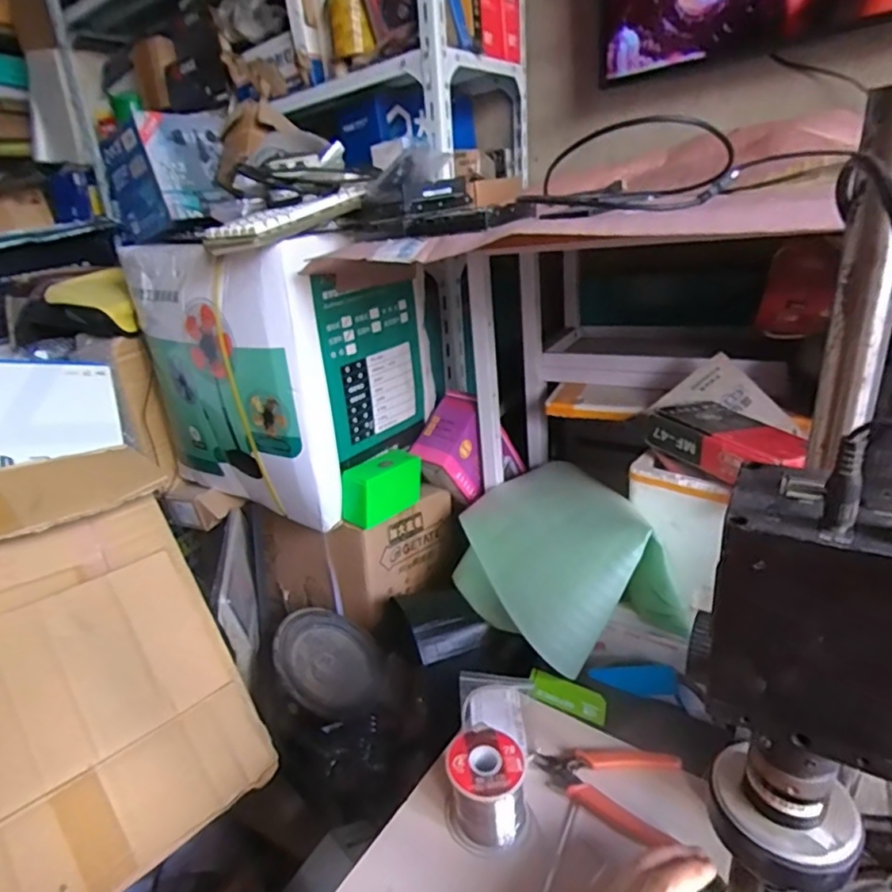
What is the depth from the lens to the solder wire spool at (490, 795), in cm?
47.1
